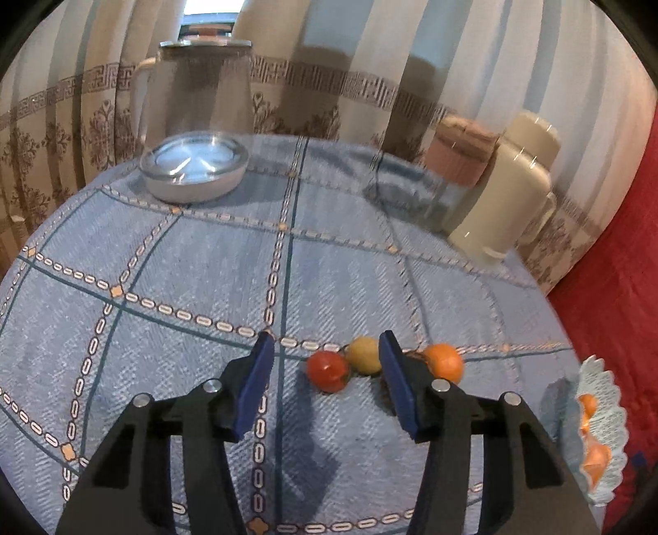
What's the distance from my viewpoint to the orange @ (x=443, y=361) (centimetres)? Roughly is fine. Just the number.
16
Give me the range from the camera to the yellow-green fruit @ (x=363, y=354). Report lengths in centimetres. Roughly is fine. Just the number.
16
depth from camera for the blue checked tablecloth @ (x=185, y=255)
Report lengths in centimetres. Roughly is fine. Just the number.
20
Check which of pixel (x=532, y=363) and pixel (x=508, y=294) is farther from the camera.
pixel (x=508, y=294)
